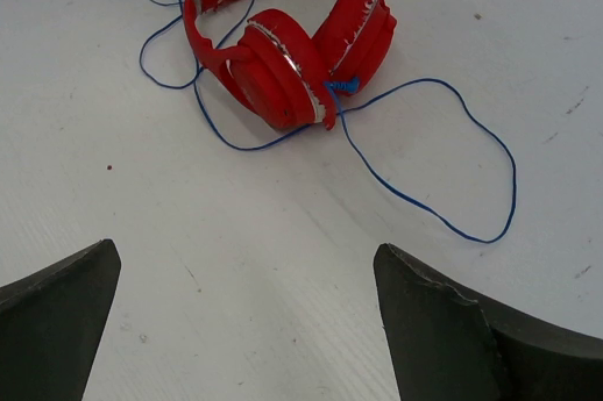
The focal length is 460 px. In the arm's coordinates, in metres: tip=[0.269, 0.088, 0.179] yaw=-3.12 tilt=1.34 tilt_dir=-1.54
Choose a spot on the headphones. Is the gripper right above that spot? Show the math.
Headphones: pixel (282, 47)
Going straight down, the gripper lands at: (267, 339)
Error right in the image: about 0.014 m
Error up in the image: about 0.169 m
Image right, in the arm's axes = (cos(yaw), sin(yaw)) = (cos(-3.12), sin(-3.12)) = (-1.000, -0.022)
Image up, in the arm's axes = (-sin(yaw), cos(yaw)) = (0.022, -1.000)
Move = error right * image right + error up * image up = 0.014 * (-1.000, -0.022) + 0.169 * (0.022, -1.000) = (-0.010, -0.169) m
Target = tip + move = (0.269, 0.088) + (-0.010, -0.169) = (0.259, -0.081) m
Length of the move = sqrt((-0.010)^2 + (-0.169)^2) = 0.169 m
Lined up (within 0.02 m)? 0.169 >= 0.02, so no
